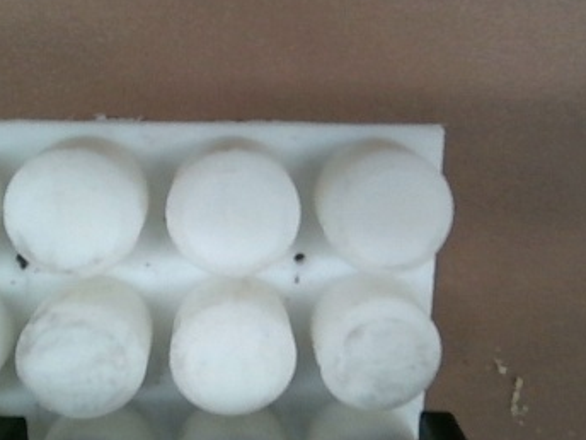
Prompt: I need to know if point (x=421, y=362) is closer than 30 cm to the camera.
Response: Yes.

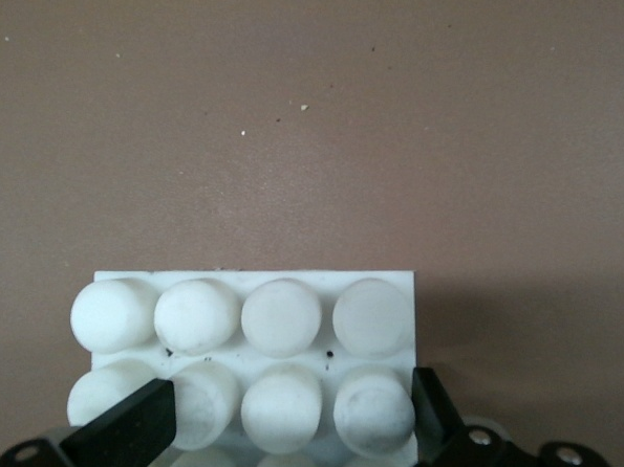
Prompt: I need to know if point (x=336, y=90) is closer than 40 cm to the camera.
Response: Yes.

